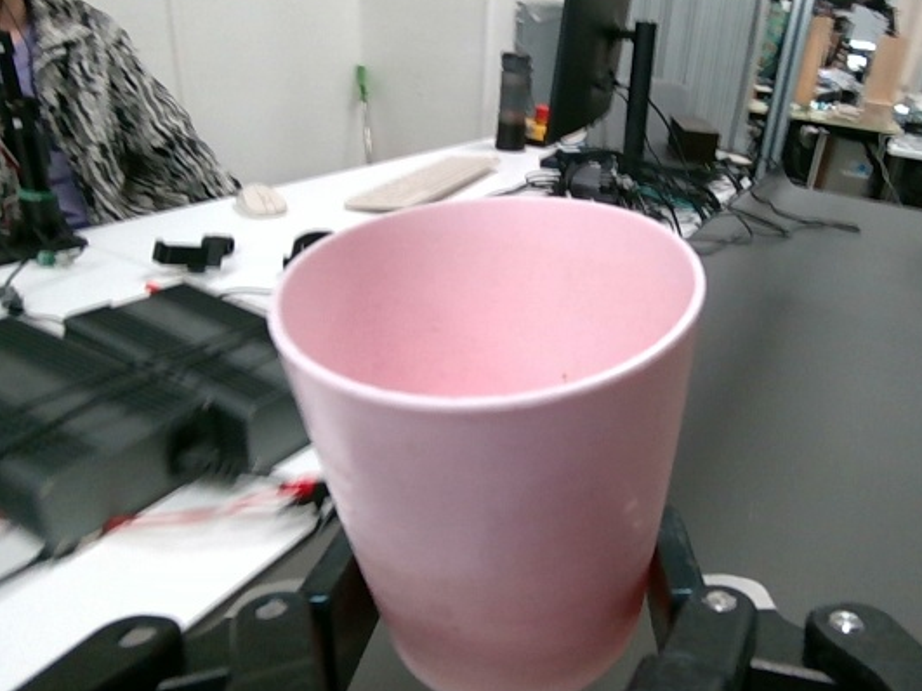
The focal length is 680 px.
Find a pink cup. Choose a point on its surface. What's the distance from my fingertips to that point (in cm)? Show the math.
Where the fingertips would meet: pixel (517, 569), depth ≈ 16.4 cm
Pink cup: pixel (487, 355), depth ≈ 15.4 cm
Forward = object depth - fingertip depth = 15.4 - 16.4 = -1.0 cm
Right of the fingertips ≈ -0.6 cm
Down from the fingertips ≈ -5.3 cm
Total distance = √(forward² + right² + down²) = √((-1.0)² + (-0.6)² + (-5.3)²) = 5.4 cm
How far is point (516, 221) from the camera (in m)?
0.145
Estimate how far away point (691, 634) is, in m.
0.104
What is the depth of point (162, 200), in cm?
137.7
